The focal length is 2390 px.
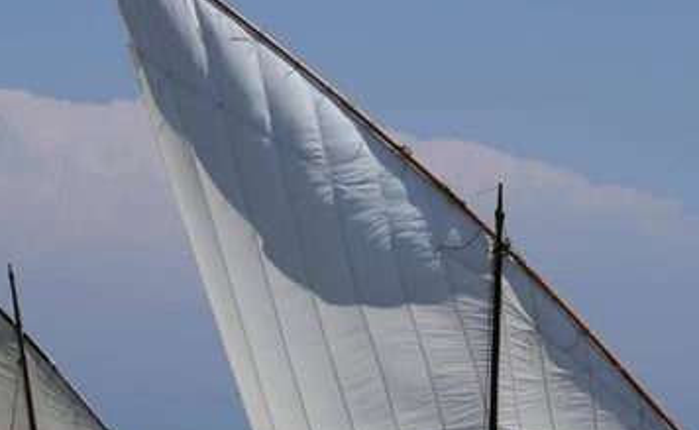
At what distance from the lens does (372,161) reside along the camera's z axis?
104 ft

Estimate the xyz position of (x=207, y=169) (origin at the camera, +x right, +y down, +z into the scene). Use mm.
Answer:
(-1968, -624, 33002)

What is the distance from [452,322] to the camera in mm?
31884

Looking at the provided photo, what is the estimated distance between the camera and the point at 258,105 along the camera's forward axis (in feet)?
106

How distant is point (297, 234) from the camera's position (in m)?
32.4

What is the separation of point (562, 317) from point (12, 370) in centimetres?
4156

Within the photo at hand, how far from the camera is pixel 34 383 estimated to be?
70927 millimetres

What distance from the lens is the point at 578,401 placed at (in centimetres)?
3110

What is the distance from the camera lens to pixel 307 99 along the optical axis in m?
31.9

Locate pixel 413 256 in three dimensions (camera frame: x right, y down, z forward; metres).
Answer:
(0.85, 0.55, 31.77)

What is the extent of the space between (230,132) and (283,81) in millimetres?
1161

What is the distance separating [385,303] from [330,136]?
7.73 ft

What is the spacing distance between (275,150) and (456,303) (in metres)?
3.20

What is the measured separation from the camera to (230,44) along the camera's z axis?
106ft

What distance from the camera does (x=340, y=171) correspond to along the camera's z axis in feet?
104

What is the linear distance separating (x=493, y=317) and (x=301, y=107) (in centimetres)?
381

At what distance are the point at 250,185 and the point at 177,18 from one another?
249 centimetres

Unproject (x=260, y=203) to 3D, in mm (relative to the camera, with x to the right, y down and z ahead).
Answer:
(-1219, -161, 32562)
